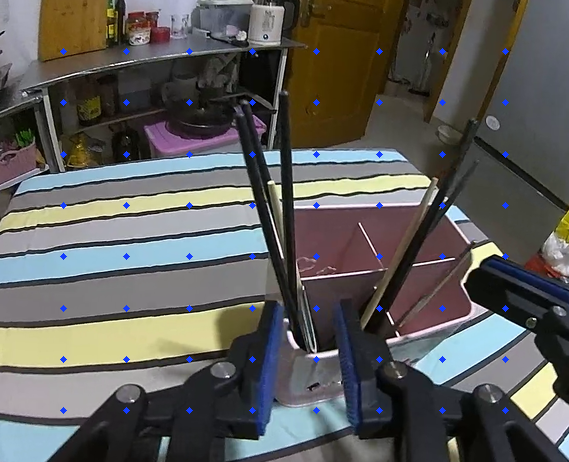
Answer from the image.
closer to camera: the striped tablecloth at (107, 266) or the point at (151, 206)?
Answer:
the striped tablecloth at (107, 266)
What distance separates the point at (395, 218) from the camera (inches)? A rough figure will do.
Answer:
9 in
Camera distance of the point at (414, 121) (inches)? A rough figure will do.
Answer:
106 in
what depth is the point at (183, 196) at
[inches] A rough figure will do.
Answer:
17 in
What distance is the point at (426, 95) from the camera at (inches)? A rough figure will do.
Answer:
131 in
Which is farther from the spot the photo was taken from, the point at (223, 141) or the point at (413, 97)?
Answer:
the point at (413, 97)
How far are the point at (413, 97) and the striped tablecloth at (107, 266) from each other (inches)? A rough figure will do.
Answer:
151 in
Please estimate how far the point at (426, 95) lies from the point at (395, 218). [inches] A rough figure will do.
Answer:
151 in
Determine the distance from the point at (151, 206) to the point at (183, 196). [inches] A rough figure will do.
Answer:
2 in
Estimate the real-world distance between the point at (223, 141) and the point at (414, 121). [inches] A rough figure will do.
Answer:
84 in
